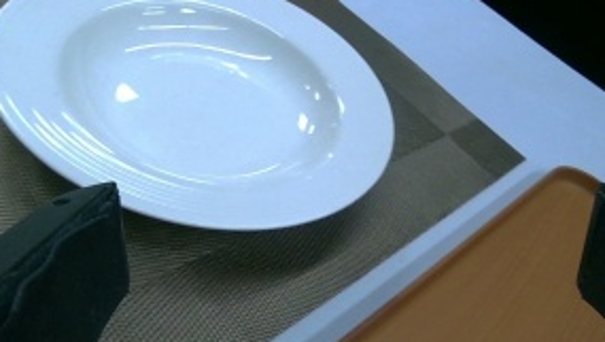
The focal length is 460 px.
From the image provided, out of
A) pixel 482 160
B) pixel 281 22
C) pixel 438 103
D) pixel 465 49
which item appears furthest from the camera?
pixel 465 49

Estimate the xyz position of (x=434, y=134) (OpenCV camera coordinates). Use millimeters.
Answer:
(99, -27, 347)

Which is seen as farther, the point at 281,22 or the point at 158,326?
the point at 281,22

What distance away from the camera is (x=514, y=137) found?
384 millimetres

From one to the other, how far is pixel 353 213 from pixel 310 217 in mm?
65

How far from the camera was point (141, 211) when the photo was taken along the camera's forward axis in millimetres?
178

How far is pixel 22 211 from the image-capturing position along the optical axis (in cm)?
20.0

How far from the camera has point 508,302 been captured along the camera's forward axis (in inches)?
9.83

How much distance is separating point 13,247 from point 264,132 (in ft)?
0.703

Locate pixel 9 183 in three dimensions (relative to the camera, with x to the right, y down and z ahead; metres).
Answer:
(-0.132, 0.006, 0.207)

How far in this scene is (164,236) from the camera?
21.4 cm

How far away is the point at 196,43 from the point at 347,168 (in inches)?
5.47

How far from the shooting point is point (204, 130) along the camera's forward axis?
0.261 m

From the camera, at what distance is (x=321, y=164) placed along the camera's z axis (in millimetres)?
246

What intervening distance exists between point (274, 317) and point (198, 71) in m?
0.165

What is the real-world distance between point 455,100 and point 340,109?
0.156m

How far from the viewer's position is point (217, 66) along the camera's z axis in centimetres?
30.3

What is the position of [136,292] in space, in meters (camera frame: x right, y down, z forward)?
(-0.070, 0.051, 0.192)

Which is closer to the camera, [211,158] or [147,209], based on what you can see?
[147,209]

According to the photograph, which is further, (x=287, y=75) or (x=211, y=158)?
(x=287, y=75)

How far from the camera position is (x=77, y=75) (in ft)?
0.790

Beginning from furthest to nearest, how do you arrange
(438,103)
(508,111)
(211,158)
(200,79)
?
(508,111) > (438,103) > (200,79) > (211,158)

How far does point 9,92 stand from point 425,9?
1.407 feet
